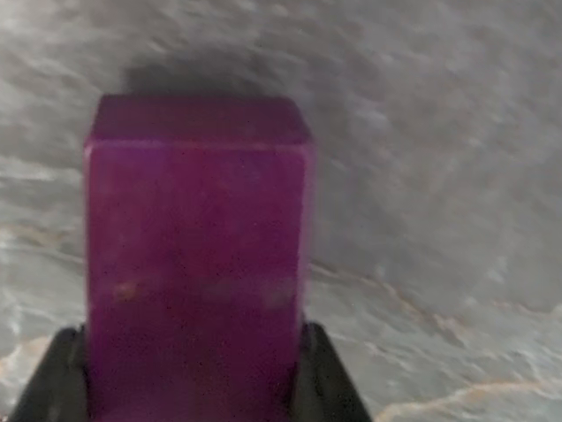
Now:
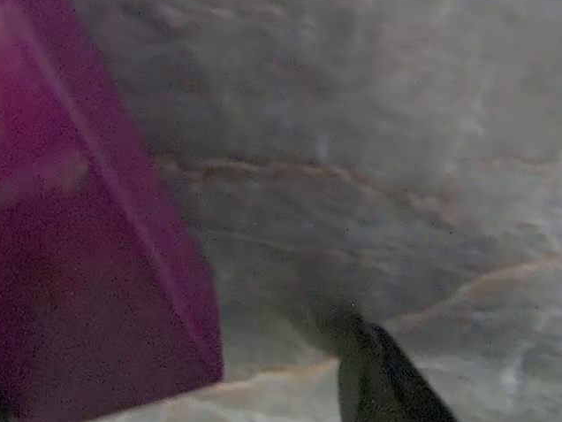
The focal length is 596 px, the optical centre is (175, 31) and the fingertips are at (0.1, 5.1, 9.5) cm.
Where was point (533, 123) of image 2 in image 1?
[539, 282]
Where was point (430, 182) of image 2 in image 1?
[454, 309]
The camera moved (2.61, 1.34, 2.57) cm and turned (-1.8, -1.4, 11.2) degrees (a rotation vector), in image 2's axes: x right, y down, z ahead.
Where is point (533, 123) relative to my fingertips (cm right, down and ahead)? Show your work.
Same point in image 1: (539, 282)
Lens distortion: small, but non-square pixels can throw off triangulation
Estimated depth: about 8.0 cm
Right of the camera = (x - centre x) * depth / focal length = (533 - 175) * 8.0 / 596 = 4.8 cm
Down from the camera = (y - centre y) * depth / focal length = (123 - 31) * 8.0 / 596 = 1.2 cm
Offset = (right, down, depth) - fingertips = (4.8, 1.2, 8.0) - (0.1, 5.1, 9.5) = (4.7, -3.9, -1.5) cm
Is that point where the fingertips would close? no
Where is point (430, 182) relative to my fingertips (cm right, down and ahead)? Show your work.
Same point in image 1: (454, 309)
Lens distortion: small
Corrected for the turn = (454, 309) rotated by (1.8, 1.4, -11.2) degrees = (515, 230)
Shift in x = 515 - 430 = 85 px
Pixels from centre = 515 - 175 = 340 px
Depth = (focal length * move right - pixels from centre * move ahead) / shift = (596 * 2.61 - 340 * 2.57) / 85 = (1555.56 - 873.8) / 85 = 681.76 / 85 = 8.0 cm
Right of the camera: about 3.5 cm
Down from the camera: about 1.9 cm
Offset = (right, down, depth) - fingertips = (3.5, 1.9, 8.0) - (0.1, 5.1, 9.5) = (3.4, -3.2, -1.5) cm
Is that point where the fingertips would close? no
